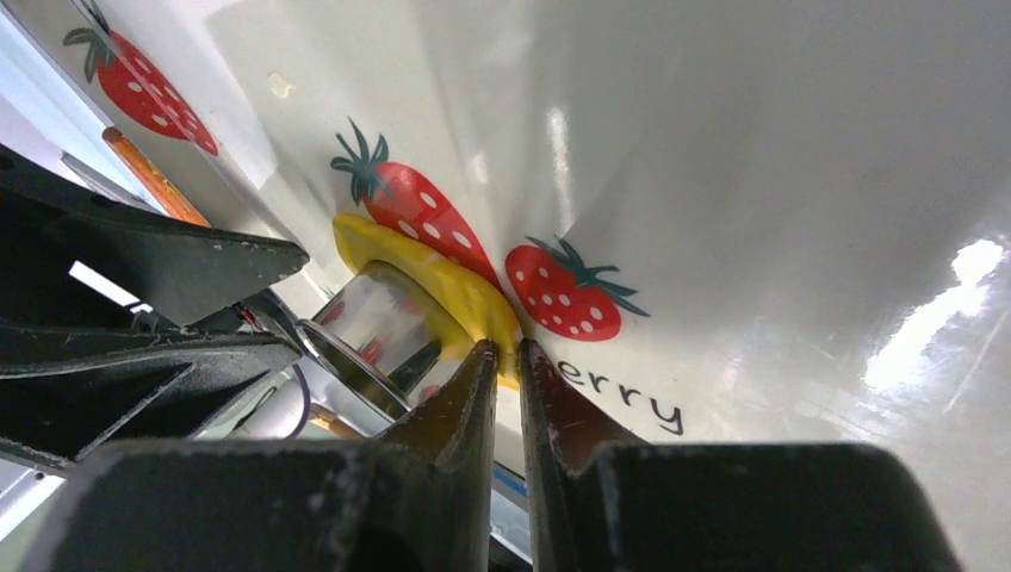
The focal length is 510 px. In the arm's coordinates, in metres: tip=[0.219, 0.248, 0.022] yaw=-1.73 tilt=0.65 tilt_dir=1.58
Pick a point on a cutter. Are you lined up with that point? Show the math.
Cutter: pixel (370, 322)
Going straight down, the gripper lands at: (523, 328)
Offset right in the picture ≈ -0.040 m
Offset up in the picture ≈ -0.003 m
Picture right, in the arm's axes = (cos(yaw), sin(yaw)) = (cos(-1.73), sin(-1.73)) = (-0.159, -0.987)
Picture up, in the arm's axes = (-sin(yaw), cos(yaw)) = (0.987, -0.159)
Move = offset right × picture right + offset up × picture up = -0.040 × (-0.159, -0.987) + (-0.003) × (0.987, -0.159) = (0.003, 0.040) m
Target = tip + move = (0.219, 0.248) + (0.003, 0.040) = (0.222, 0.288) m
Length of the move = √(0.003² + 0.040²) = 0.040 m
Lined up (within 0.02 m)? 0.040 ≥ 0.02, so no
